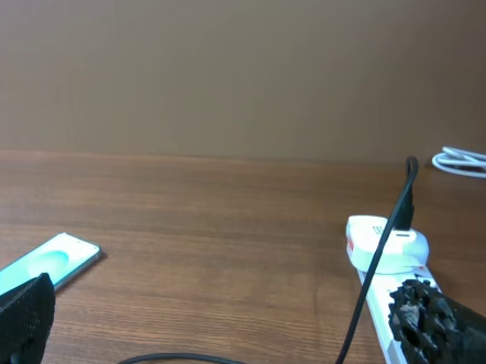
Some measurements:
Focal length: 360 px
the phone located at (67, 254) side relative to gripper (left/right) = Left
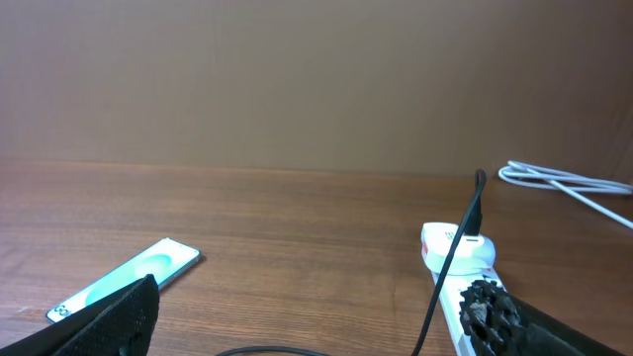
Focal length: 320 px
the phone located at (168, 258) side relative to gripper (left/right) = Left
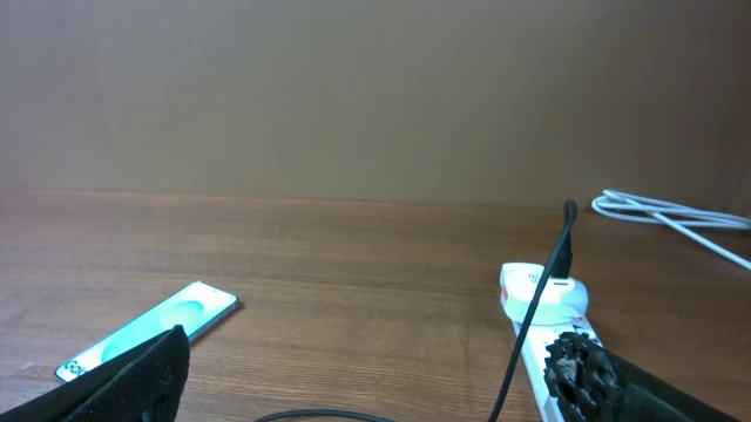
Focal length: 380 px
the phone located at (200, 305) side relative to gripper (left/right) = Left
